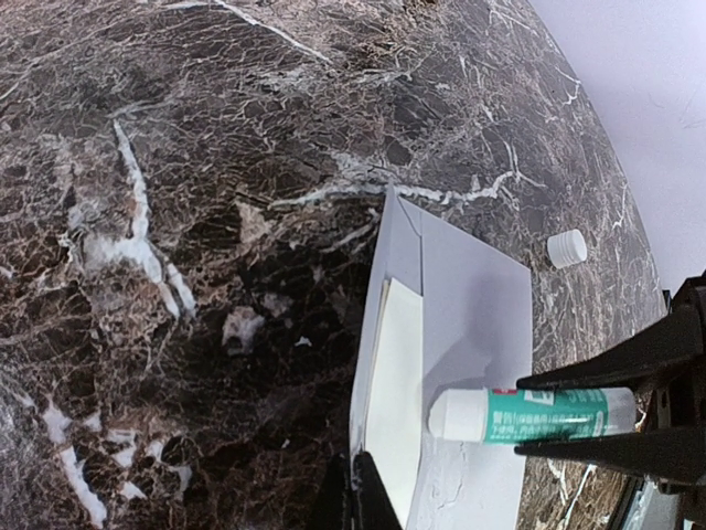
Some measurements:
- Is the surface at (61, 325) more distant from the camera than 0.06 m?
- yes
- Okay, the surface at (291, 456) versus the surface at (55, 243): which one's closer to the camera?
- the surface at (55, 243)
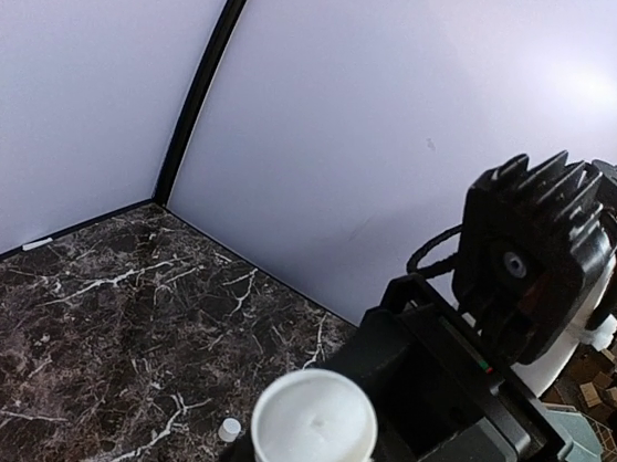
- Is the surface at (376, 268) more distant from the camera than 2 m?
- no
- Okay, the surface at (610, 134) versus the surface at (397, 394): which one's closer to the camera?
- the surface at (397, 394)
